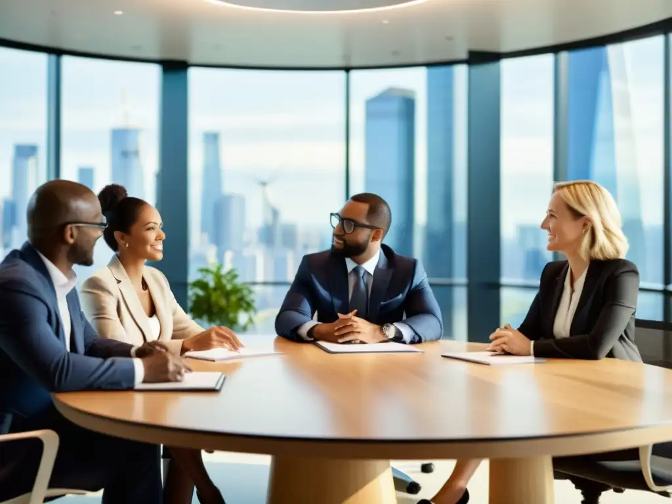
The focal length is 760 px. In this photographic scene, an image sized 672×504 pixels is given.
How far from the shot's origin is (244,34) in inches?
281

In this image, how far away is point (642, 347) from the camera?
6512mm

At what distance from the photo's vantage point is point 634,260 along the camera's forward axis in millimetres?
6773

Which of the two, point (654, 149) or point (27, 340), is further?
point (654, 149)

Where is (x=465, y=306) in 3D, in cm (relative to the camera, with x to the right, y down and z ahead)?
(141, 59, 820)

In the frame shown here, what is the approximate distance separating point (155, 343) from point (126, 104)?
20.0 ft

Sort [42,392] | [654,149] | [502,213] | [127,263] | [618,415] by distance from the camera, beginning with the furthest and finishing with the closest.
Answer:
[502,213], [654,149], [127,263], [42,392], [618,415]

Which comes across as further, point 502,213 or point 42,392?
point 502,213

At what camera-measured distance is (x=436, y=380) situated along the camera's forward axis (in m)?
2.35

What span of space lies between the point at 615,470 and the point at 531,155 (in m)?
5.72

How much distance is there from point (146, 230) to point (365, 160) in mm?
5363

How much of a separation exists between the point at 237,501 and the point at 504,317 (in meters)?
4.71

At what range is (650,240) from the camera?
21.6ft

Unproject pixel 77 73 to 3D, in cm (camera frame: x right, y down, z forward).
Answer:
(-274, -189, 800)

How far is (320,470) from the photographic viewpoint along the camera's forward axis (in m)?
2.35

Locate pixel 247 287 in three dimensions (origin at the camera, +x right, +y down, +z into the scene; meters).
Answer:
(-0.97, 0.38, 8.27)

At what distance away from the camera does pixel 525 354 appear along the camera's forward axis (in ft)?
9.46

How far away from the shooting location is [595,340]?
282cm

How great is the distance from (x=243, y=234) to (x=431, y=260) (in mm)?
2120

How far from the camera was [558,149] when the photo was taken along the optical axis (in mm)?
7480

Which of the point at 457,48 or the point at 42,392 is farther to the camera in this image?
the point at 457,48

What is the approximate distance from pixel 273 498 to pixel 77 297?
95cm

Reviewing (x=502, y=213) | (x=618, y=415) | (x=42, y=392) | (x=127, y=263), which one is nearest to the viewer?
(x=618, y=415)
